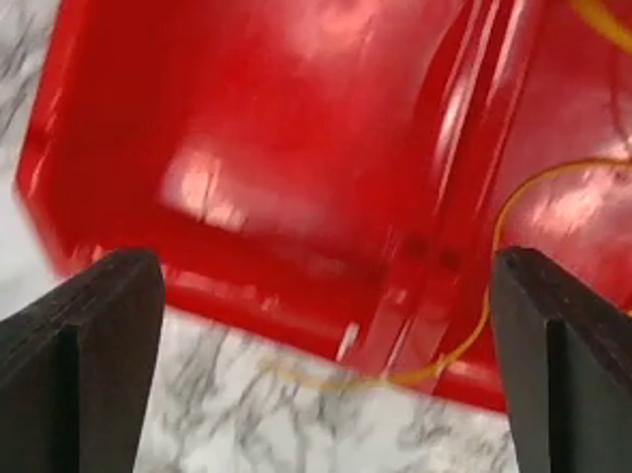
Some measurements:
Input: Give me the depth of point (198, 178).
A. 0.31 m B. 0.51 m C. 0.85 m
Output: A.
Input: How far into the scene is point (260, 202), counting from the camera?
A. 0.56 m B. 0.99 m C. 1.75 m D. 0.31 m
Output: D.
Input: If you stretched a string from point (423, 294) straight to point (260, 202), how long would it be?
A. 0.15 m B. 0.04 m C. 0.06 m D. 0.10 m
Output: D.
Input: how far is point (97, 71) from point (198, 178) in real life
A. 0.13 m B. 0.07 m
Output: B.
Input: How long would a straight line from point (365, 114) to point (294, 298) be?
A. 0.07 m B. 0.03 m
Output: A.
